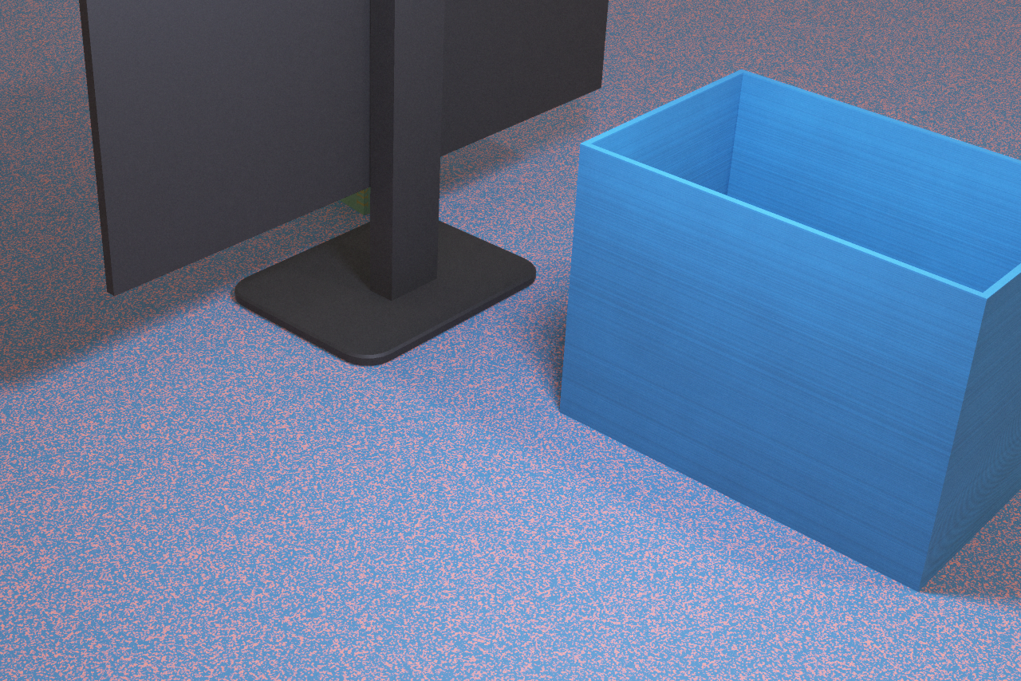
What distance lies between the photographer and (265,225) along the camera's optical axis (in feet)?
3.90

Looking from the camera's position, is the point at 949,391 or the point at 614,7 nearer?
the point at 949,391

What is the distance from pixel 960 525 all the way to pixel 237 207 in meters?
0.56

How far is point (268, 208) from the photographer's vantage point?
3.889 feet

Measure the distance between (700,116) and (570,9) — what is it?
0.847 feet

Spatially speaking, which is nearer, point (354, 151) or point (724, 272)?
point (724, 272)

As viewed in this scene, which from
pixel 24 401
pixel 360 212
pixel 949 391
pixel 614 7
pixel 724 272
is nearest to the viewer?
pixel 949 391

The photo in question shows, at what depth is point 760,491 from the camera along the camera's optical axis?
3.565 feet

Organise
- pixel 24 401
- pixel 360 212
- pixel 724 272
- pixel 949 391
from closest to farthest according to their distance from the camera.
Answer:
pixel 949 391 → pixel 724 272 → pixel 24 401 → pixel 360 212

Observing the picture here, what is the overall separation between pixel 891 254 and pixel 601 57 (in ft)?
1.28

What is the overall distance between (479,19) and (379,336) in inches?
10.81

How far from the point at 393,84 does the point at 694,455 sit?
363mm

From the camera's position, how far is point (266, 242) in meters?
1.40

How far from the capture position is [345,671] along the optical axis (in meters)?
0.94

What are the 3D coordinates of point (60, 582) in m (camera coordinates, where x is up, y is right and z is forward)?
(-0.153, -0.284, 0.997)

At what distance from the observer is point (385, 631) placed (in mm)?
973

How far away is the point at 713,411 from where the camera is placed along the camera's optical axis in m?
1.09

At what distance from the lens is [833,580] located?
3.398 ft

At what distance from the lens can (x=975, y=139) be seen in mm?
1673

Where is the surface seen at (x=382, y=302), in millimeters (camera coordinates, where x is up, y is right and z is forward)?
(31, -105, 1298)

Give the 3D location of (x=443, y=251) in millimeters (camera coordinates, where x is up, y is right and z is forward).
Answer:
(78, -58, 1379)

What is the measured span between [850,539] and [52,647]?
0.51m
